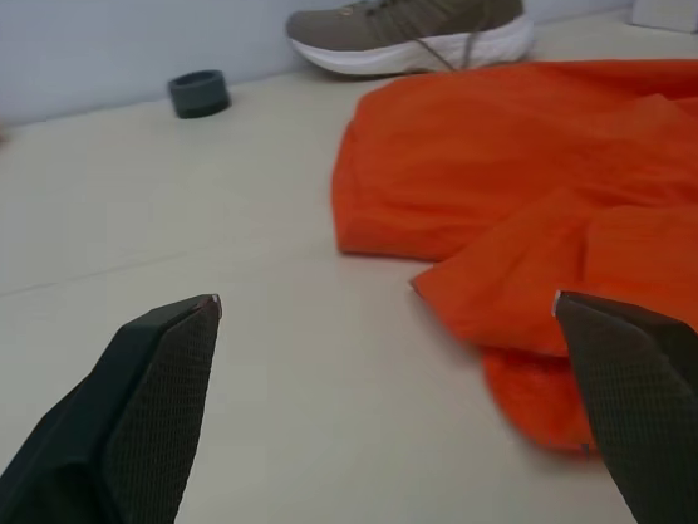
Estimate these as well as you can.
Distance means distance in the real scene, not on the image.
distance from pixel x=428, y=309 to pixel x=492, y=347? approximately 4.0 centimetres
How far does the camera sit from pixel x=492, y=347? approximately 21.1 centimetres
Please tell me the depth of pixel x=505, y=260 as seen from the camera. approximately 23.7 centimetres
If I drew a straight line from pixel x=681, y=522 to pixel x=188, y=97, how long would it be? approximately 55.1 centimetres
By what amount is pixel x=428, y=309 deeper than pixel x=697, y=508? approximately 17.8 centimetres
For this photo, is pixel x=188, y=97 or pixel x=59, y=411 closer to the camera? pixel x=59, y=411
